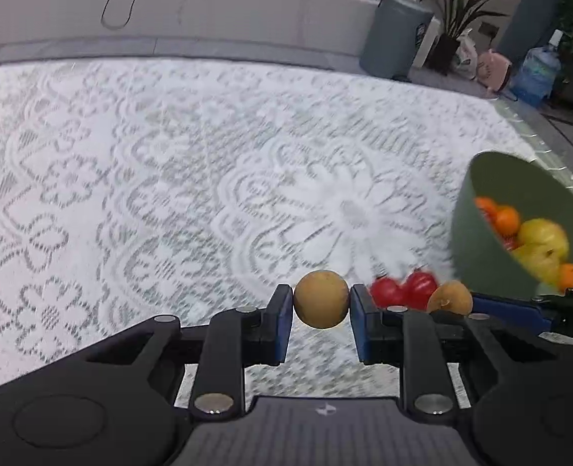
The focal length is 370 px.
Q1. Guess how far pixel (477, 364) is from the lens. Use millimeters. Just the number.
A1. 79

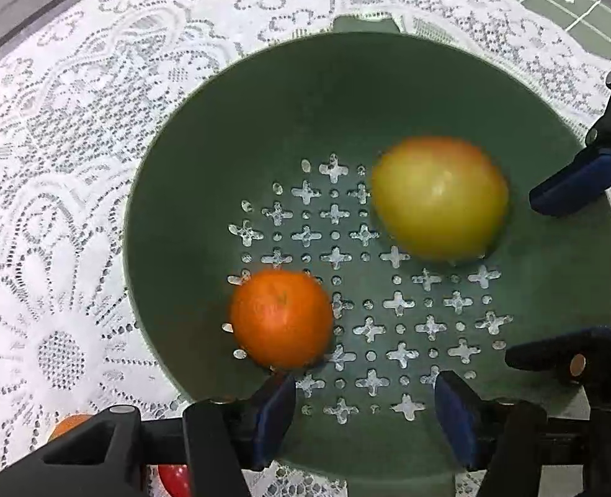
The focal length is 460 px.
Q2. Guess how far pixel (3, 167) is from the lens. Use millimeters. Just the number.
A2. 297

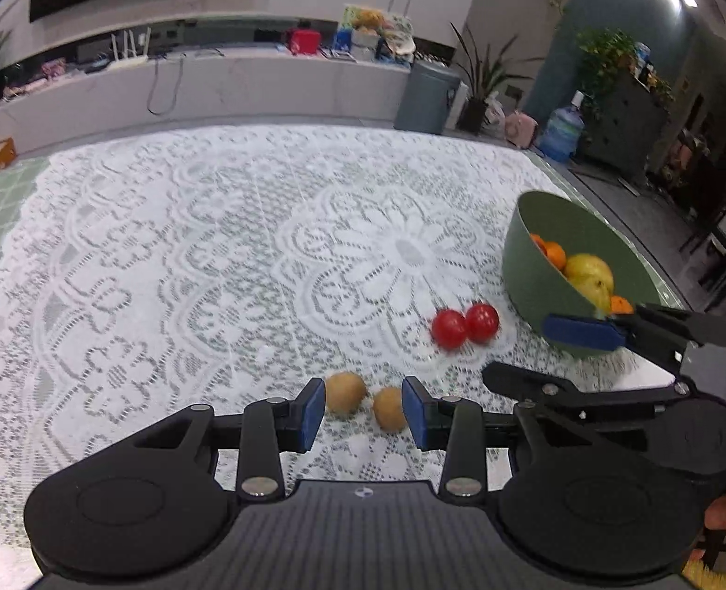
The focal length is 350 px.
Q3. Guess how far pixel (485, 248) is from the lens. Use millimeters. Just the number.
A3. 383

